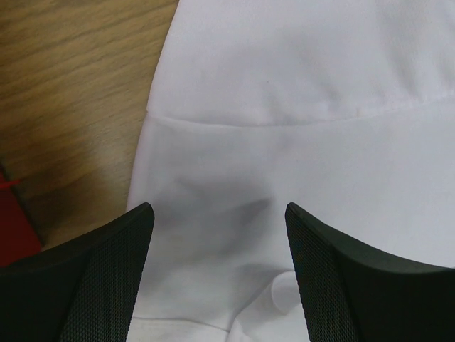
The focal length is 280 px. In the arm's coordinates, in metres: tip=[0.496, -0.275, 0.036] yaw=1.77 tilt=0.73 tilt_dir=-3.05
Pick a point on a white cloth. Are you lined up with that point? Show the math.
White cloth: at (316, 105)
Spot straight below the gripper: (216, 203)
Offset right in the image ≈ 0.057 m
Offset up in the image ≈ 0.055 m
Image right, in the arm's axes = (cos(yaw), sin(yaw)) = (cos(1.77), sin(1.77)) = (-0.198, 0.980)
Image up, in the arm's axes = (-sin(yaw), cos(yaw)) = (-0.980, -0.198)
Move = offset right × image right + offset up × image up = 0.057 × (-0.198, 0.980) + 0.055 × (-0.980, -0.198) = (-0.065, 0.045) m
New position = tip + move = (0.496, -0.275) + (-0.065, 0.045) = (0.431, -0.230) m
Length of the move = √((-0.065)² + 0.045²) = 0.079 m
Lined up (within 0.02 m)? 0.079 ≥ 0.02, so no
